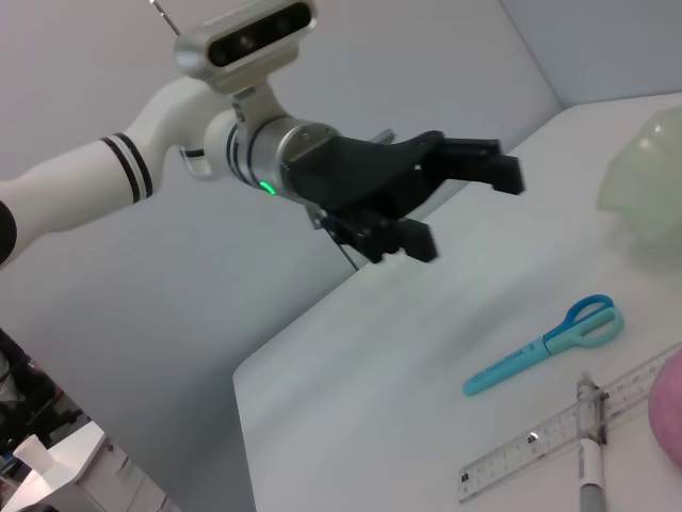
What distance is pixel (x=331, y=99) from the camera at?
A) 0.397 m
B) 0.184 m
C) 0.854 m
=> C) 0.854 m
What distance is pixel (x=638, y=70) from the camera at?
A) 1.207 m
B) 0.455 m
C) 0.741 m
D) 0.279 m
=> C) 0.741 m
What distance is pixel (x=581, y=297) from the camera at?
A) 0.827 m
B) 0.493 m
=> B) 0.493 m
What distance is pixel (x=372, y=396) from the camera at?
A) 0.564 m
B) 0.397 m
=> A) 0.564 m
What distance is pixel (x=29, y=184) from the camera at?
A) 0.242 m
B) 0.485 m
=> B) 0.485 m
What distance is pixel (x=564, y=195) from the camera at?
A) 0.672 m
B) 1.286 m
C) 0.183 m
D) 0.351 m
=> A) 0.672 m
